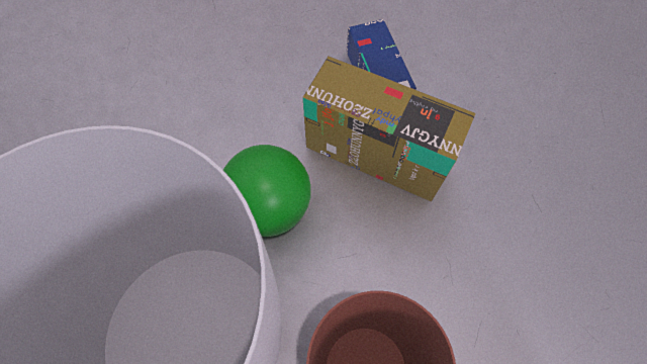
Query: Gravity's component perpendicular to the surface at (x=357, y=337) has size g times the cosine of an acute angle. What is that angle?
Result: 0°.
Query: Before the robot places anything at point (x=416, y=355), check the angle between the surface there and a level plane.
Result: 82°.
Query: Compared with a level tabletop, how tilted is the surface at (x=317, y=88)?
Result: 0°.
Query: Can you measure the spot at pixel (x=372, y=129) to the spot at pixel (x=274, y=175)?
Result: 0.06 meters.
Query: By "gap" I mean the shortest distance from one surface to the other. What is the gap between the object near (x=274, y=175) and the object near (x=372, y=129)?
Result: 0.02 meters.
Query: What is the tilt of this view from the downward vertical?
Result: 24°.
